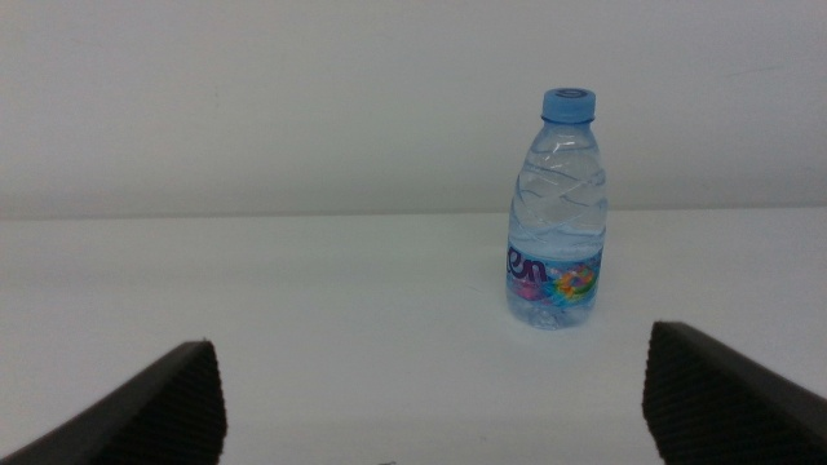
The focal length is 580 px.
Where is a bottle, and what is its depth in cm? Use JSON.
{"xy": [558, 213], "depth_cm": 37.4}
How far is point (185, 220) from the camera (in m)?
0.611
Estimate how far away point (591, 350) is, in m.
0.409
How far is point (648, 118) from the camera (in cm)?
62.2
